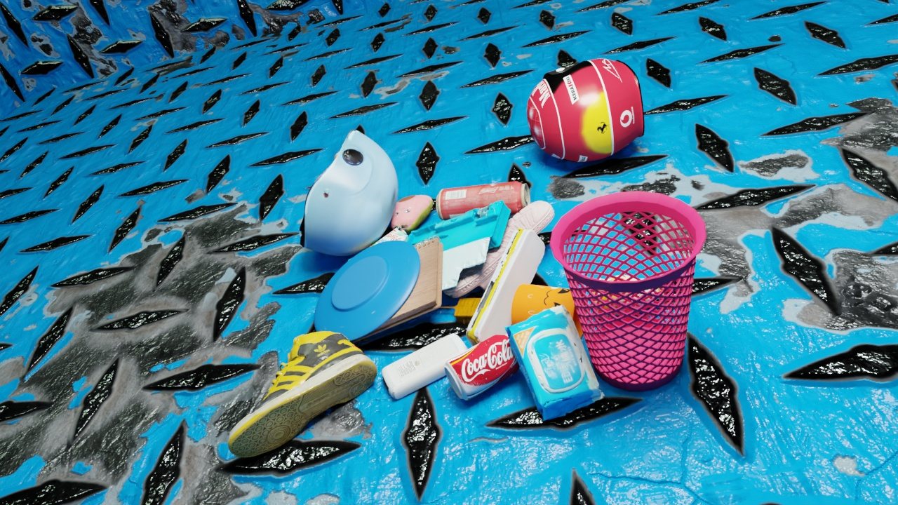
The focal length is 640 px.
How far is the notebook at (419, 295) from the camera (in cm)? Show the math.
Edges: (436, 236), (377, 334)
Actual size across the line of sight ~ 19.8 cm
Apparent size = sqrt((436 - 377)**2 + (334 - 236)**2) = 114 px
Depth = focal length * actual size / apparent size = 640 * 19.8 / 114 = 111.2 cm
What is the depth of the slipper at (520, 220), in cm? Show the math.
Edges: (453, 297), (548, 202)
Actual size across the line of sight ~ 23.3 cm
Apparent size = sqrt((548 - 453)**2 + (297 - 202)**2) = 134 px
Depth = focal length * actual size / apparent size = 640 * 23.3 / 134 = 111.3 cm
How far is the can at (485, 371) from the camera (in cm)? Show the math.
Edges: (450, 384), (511, 348)
Actual size across the line of sight ~ 10.3 cm
Apparent size = sqrt((511 - 450)**2 + (384 - 348)**2) = 71 px
Depth = focal length * actual size / apparent size = 640 * 10.3 / 71 = 92.8 cm
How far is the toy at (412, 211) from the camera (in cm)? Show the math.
Edges: (394, 209), (432, 209)
Actual size across the line of sight ~ 7.7 cm
Apparent size = 432 - 394 = 38 px
Depth = focal length * actual size / apparent size = 640 * 7.7 / 38 = 129.7 cm
